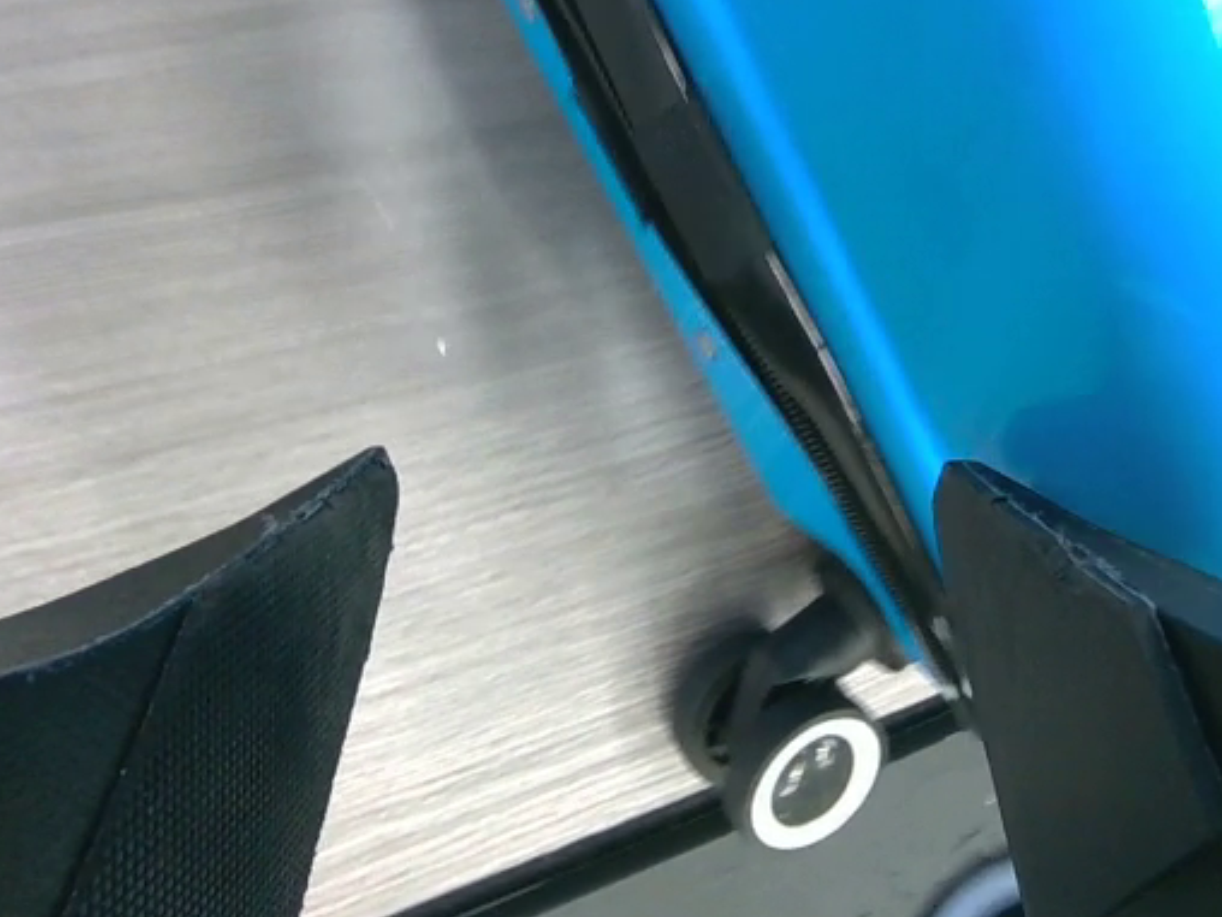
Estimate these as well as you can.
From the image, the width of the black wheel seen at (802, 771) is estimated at fifty-one millimetres.
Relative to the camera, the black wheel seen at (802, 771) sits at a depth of two hundred eighty-six millimetres.
